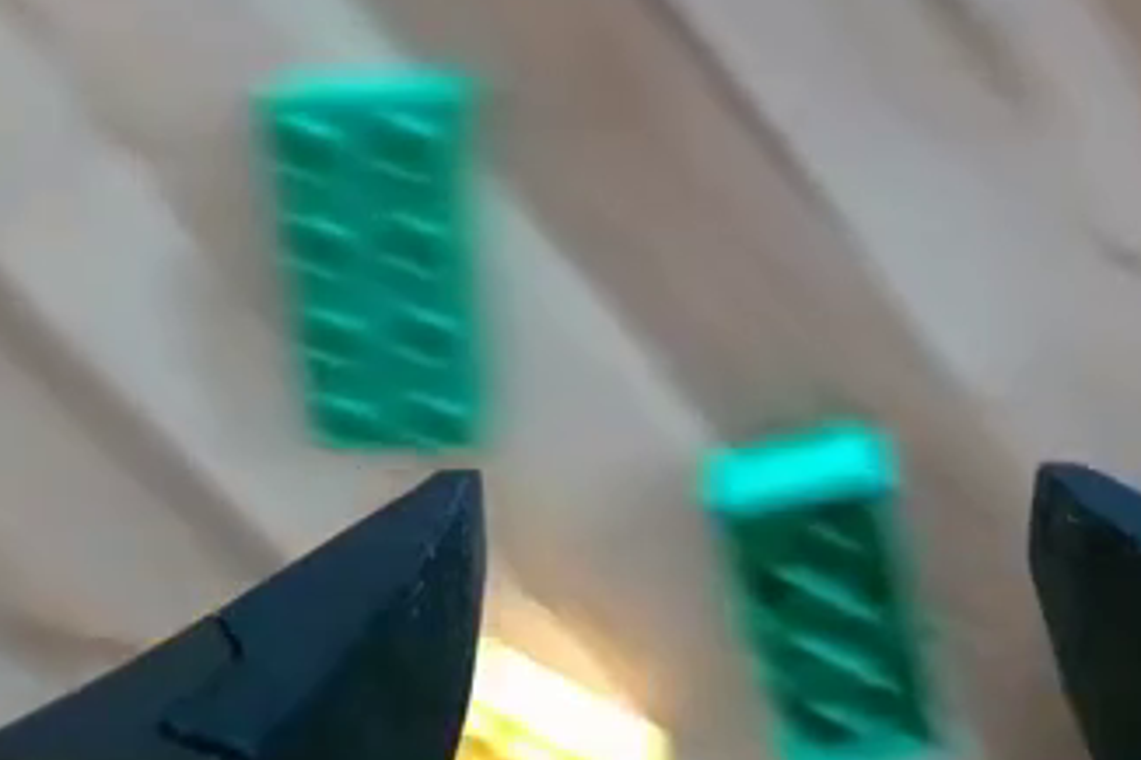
> open gripper how much for the green brick at (x=365, y=127) (cm)? Number only.
3.3
> How long would the green brick at (x=365, y=127) be if I held it up to a ruler (cm)? Number only.
7.0
> For this image, determine the depth of the green brick at (x=365, y=127). Answer in cm. Number only.
18.9
